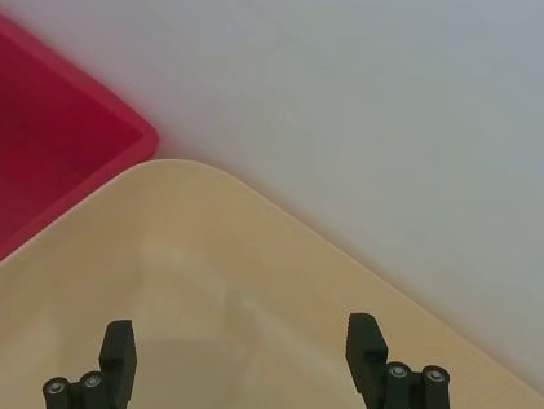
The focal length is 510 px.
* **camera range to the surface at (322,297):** 0.286 meters
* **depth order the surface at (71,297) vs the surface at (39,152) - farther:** the surface at (39,152)
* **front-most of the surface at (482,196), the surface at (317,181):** the surface at (482,196)
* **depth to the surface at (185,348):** 0.283 meters
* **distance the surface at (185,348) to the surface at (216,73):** 0.163 meters
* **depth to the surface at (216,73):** 0.306 meters
